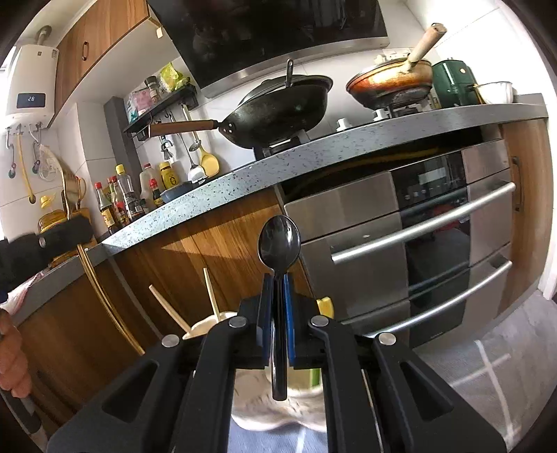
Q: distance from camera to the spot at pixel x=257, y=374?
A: Maybe 16.1 cm.
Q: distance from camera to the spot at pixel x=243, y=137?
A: Maybe 54.4 cm.
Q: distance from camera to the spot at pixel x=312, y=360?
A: Maybe 6.6 cm.
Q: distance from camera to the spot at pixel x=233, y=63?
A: Maybe 68.2 cm.
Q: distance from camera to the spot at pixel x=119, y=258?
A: Maybe 45.0 cm.
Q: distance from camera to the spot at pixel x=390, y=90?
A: Maybe 44.4 cm.
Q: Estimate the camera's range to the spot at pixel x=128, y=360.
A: I'd estimate 38.8 cm.
